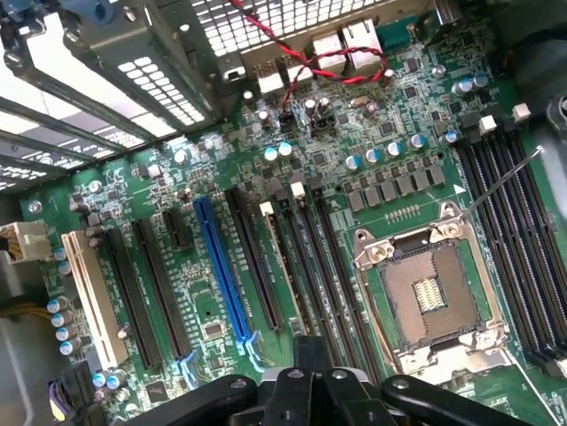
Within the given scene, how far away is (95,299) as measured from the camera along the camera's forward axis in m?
0.208

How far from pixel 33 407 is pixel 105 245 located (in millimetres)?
99

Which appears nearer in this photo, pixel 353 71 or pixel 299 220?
pixel 353 71

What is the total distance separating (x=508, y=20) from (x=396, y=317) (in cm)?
18.8

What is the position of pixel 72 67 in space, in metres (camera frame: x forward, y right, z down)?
(0.123, -0.075, -0.053)

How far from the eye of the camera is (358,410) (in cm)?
7.8

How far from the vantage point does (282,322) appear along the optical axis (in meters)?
0.219

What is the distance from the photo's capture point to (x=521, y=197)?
210 mm

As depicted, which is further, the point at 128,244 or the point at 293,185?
the point at 128,244

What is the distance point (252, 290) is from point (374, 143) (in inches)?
4.72

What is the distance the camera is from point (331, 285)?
21.4 centimetres

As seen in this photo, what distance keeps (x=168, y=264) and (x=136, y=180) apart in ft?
0.188

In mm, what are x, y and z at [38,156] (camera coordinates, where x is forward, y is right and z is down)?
(187, -132, -33)

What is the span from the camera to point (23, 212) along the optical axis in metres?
0.225

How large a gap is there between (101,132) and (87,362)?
0.478 feet

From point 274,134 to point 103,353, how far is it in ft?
0.556

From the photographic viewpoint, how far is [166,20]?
136 millimetres

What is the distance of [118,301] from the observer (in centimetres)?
22.2

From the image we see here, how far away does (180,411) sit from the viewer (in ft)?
0.267

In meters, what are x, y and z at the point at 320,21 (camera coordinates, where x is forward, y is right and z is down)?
(0.181, 0.020, -0.102)
